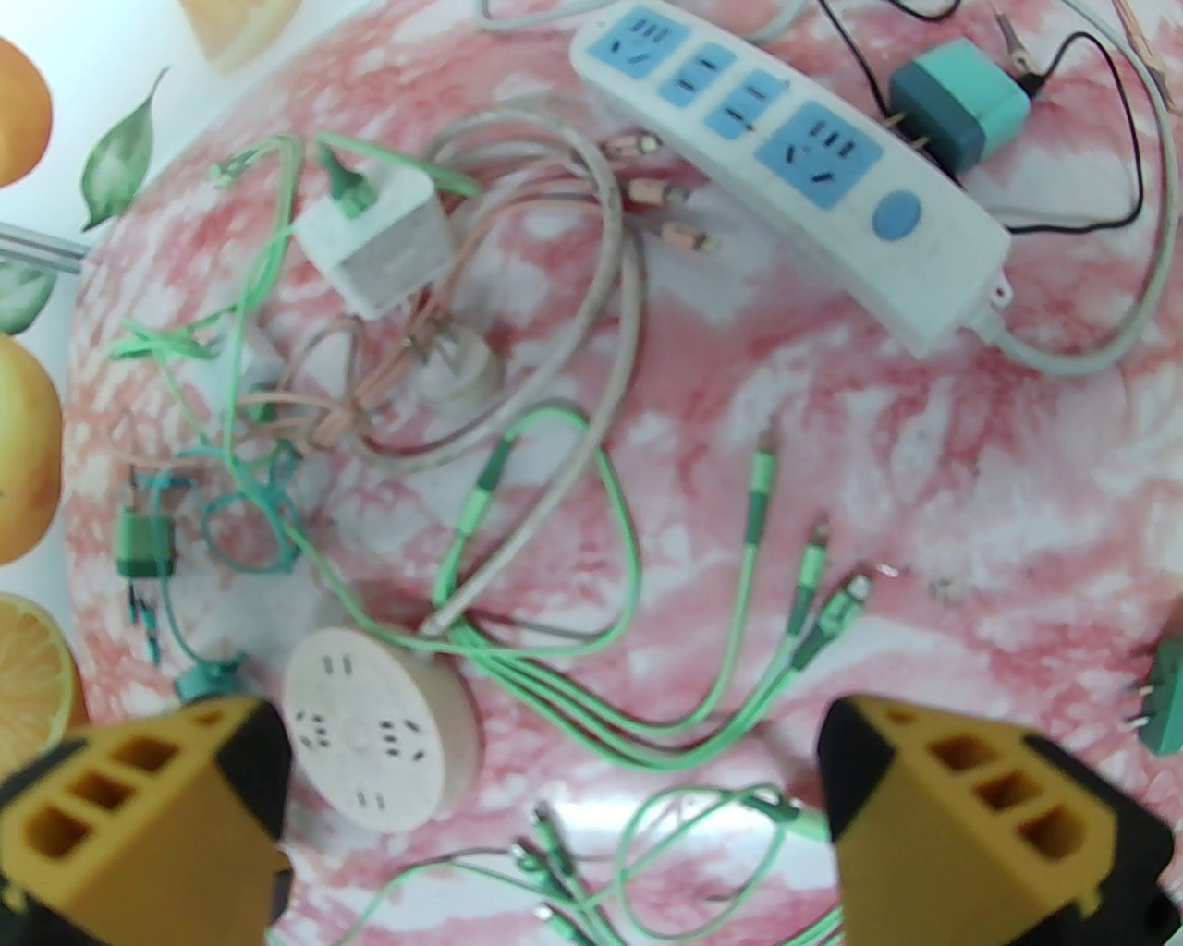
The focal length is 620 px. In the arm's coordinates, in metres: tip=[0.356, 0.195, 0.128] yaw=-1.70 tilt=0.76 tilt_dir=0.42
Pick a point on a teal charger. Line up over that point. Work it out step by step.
Teal charger: pixel (960, 110)
Where the gripper would land: (726, 637)
Error right in the picture ≈ 0.109 m
Error up in the picture ≈ 0.170 m
Picture right, in the arm's axes = (cos(yaw), sin(yaw)) = (cos(-1.70), sin(-1.70)) = (-0.129, -0.992)
Picture up, in the arm's axes = (-sin(yaw), cos(yaw)) = (0.992, -0.129)
Move = error right × picture right + error up × picture up = 0.109 × (-0.129, -0.992) + 0.170 × (0.992, -0.129) = (0.155, -0.130) m
Target = tip + move = (0.356, 0.195) + (0.155, -0.130) = (0.511, 0.065) m
Distance to move = √(0.155² + (-0.130)²) = 0.202 m
Lined up already (within 0.02 m)? 0.202 ≥ 0.02, so no
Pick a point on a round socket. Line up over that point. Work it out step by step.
Round socket: pixel (370, 729)
Where the gripper would land: (726, 637)
Error right in the picture ≈ -0.142 m
Error up in the picture ≈ -0.048 m
Picture right, in the arm's axes = (cos(yaw), sin(yaw)) = (cos(-1.70), sin(-1.70)) = (-0.129, -0.992)
Picture up, in the arm's axes = (-sin(yaw), cos(yaw)) = (0.992, -0.129)
Move = error right × picture right + error up × picture up = -0.142 × (-0.129, -0.992) + (-0.048) × (0.992, -0.129) = (-0.029, 0.147) m
Target = tip + move = (0.356, 0.195) + (-0.029, 0.147) = (0.327, 0.342) m
Distance to move = √((-0.029)² + 0.147²) = 0.150 m
Lined up already (within 0.02 m)? 0.150 ≥ 0.02, so no
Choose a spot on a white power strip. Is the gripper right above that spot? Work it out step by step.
White power strip: pixel (786, 157)
Where the gripper would land: (726, 637)
Error right in the picture ≈ 0.038 m
Error up in the picture ≈ 0.155 m
Picture right, in the arm's axes = (cos(yaw), sin(yaw)) = (cos(-1.70), sin(-1.70)) = (-0.129, -0.992)
Picture up, in the arm's axes = (-sin(yaw), cos(yaw)) = (0.992, -0.129)
Move = error right × picture right + error up × picture up = 0.038 × (-0.129, -0.992) + 0.155 × (0.992, -0.129) = (0.149, -0.058) m
Target = tip + move = (0.356, 0.195) + (0.149, -0.058) = (0.505, 0.137) m
Distance to move = √(0.149² + (-0.058)²) = 0.160 m
Lined up (within 0.02 m)? 0.160 ≥ 0.02, so no
